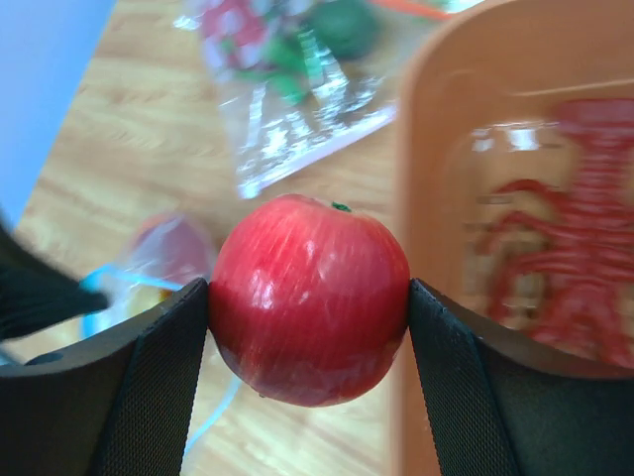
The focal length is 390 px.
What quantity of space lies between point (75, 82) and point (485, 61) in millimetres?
695

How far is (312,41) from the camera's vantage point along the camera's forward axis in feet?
1.407

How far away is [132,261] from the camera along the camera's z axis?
329 millimetres

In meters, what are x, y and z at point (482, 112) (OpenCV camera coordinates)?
(0.153, -0.111, 0.343)

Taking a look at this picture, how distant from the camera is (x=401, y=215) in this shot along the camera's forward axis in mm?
240

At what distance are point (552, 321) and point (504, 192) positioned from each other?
11.7cm

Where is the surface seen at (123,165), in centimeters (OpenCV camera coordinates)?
(-28.6, -10.8, 57.6)

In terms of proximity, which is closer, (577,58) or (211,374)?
(577,58)

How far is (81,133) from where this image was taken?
0.627 metres

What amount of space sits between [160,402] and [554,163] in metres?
0.366

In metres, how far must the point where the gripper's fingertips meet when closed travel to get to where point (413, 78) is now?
0.177

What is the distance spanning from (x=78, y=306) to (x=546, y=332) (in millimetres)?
378

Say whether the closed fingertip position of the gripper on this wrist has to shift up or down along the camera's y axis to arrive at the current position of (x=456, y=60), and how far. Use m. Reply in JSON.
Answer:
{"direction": "up", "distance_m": 0.146}

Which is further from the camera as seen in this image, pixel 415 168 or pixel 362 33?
pixel 362 33

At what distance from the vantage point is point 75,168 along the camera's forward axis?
2.016ft

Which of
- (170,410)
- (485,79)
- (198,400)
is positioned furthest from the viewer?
(198,400)

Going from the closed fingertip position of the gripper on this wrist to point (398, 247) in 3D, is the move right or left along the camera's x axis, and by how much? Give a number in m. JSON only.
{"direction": "right", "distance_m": 0.033}

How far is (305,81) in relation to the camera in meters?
0.450

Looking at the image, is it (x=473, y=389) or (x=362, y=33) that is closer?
(x=473, y=389)

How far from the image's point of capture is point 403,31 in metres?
0.419

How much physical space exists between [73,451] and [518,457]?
0.262 ft

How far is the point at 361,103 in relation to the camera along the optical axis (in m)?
0.421

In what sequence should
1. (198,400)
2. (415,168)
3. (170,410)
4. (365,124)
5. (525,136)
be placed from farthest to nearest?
(198,400)
(365,124)
(525,136)
(415,168)
(170,410)

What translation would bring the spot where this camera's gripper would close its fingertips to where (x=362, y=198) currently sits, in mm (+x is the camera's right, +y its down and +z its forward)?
(56, -62, 278)

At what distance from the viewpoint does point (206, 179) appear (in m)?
0.512

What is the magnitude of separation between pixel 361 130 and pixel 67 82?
1.906 ft

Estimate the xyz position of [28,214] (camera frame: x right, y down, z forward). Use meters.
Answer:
(-0.474, -0.036, 0.631)
